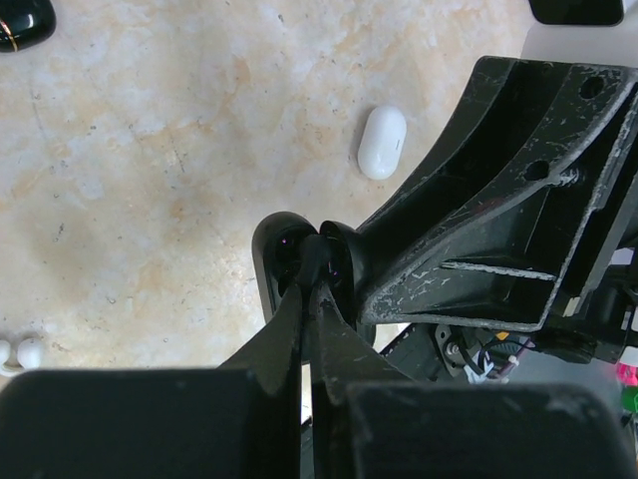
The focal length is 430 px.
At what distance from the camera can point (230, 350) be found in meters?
0.324

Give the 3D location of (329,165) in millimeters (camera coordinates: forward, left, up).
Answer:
(368, -8, 63)

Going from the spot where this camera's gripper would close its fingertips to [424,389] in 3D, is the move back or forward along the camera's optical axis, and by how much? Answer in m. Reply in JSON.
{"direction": "back", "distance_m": 0.116}

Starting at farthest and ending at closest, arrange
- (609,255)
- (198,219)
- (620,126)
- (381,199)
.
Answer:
1. (381,199)
2. (198,219)
3. (609,255)
4. (620,126)

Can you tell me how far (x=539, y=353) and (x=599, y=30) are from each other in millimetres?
518

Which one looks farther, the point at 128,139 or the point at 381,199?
the point at 381,199

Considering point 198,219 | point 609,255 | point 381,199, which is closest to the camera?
point 609,255

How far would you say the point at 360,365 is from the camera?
0.081 meters

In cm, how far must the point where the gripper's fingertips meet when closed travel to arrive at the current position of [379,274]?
2.6

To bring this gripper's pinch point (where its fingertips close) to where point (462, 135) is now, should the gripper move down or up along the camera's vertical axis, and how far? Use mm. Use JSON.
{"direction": "up", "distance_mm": 64}

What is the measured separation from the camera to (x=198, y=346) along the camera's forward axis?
0.308 meters

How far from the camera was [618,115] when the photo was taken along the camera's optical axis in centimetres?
14.8

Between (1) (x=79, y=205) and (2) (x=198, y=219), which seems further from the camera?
(2) (x=198, y=219)

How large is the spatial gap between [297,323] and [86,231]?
0.209 m

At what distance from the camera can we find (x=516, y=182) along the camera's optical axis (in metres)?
0.154

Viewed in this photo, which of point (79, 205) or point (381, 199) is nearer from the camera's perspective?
point (79, 205)

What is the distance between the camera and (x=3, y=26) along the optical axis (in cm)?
21.4

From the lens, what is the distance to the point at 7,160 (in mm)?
235

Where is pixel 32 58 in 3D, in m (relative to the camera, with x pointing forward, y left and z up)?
(0.239, 0.164, 0.103)

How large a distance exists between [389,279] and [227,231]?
19.0cm

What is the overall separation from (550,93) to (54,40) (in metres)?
0.263

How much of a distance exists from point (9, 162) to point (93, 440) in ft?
0.872

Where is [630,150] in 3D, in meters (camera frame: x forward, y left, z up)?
(0.159, -0.114, 0.033)

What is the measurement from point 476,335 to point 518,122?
1.182 feet

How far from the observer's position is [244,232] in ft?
1.065

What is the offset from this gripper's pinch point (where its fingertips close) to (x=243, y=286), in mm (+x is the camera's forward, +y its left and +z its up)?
(177, 54, -17)

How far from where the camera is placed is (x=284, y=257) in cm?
15.6
